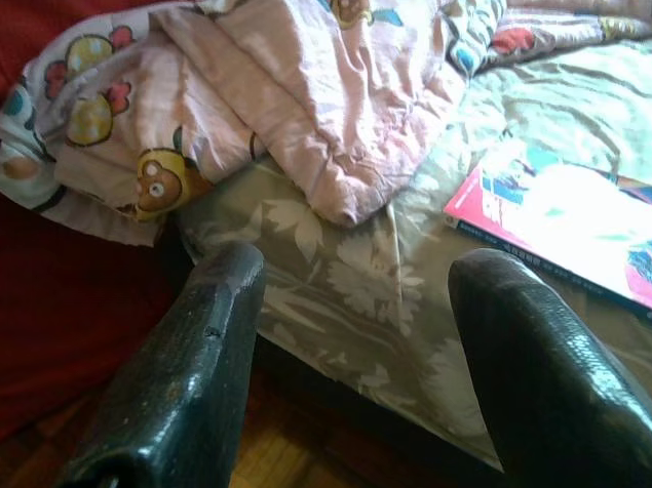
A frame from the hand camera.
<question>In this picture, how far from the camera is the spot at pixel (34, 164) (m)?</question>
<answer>0.486 m.</answer>
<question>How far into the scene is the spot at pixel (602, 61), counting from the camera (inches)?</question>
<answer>25.0 in.</answer>
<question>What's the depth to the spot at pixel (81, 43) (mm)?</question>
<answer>511 mm.</answer>
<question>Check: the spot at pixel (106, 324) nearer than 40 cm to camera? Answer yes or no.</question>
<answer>No.</answer>
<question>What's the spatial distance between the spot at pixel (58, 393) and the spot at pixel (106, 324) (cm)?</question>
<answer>16.2 cm.</answer>
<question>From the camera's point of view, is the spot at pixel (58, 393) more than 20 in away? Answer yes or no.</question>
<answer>Yes.</answer>
